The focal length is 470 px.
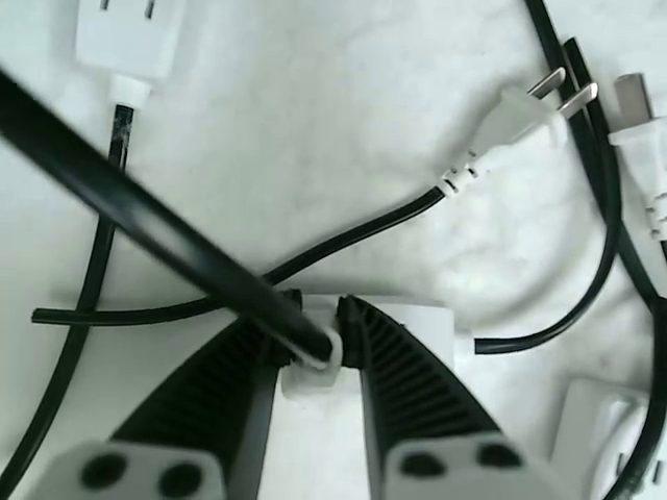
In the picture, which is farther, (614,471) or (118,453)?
(614,471)

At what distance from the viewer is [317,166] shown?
5.75 inches

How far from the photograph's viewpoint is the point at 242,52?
0.142 meters

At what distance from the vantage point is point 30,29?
137 mm

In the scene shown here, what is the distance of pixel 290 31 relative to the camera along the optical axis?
143mm

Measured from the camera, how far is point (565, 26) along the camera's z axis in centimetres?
15.0

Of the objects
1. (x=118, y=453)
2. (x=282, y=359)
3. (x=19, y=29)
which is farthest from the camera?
(x=19, y=29)

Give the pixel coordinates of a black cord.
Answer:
(137, 208)

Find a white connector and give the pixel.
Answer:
[311, 376]

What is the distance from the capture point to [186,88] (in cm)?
14.1

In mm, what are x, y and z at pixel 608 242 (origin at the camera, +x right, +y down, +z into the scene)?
(86, -3, 153)

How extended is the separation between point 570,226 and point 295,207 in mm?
89

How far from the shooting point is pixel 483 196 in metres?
0.150

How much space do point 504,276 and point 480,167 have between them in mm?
36

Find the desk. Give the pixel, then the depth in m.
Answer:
(314,136), 0.146 m

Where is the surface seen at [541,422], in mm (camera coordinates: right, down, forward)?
(65, 57, 155)

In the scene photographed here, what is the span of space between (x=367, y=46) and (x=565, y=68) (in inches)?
2.46

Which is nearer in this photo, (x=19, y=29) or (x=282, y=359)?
(x=282, y=359)

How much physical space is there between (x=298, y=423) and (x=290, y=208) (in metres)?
0.068

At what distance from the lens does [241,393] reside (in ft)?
0.316
